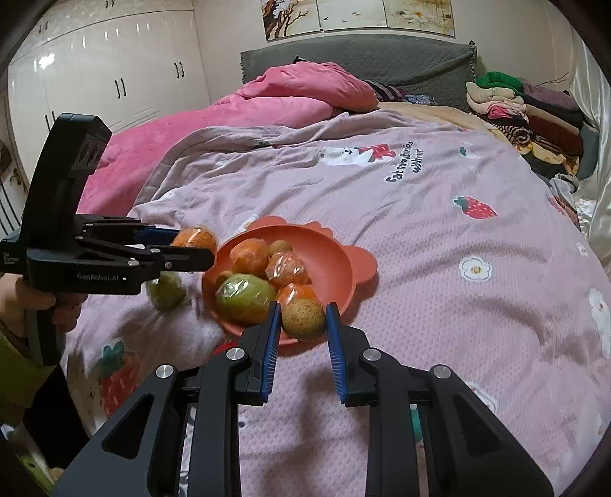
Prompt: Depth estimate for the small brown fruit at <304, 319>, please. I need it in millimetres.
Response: 109 millimeters

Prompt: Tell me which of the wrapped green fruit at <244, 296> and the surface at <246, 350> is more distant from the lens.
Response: the wrapped green fruit at <244, 296>

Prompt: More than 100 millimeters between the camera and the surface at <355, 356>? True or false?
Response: false

